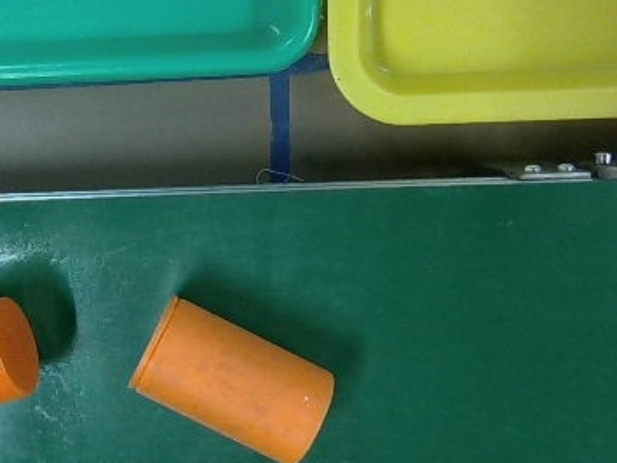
The point at (384, 23) nearer to the lens than the point at (277, 350)?
(a) Yes
(b) No
Answer:
b
Guess how far the point at (485, 18) is from the lens.
(a) 41.8 cm
(b) 23.0 cm
Answer:
a
How much distance separates the camera from the point at (589, 423)?
(a) 23.2 cm
(b) 39.1 cm
Answer:
b
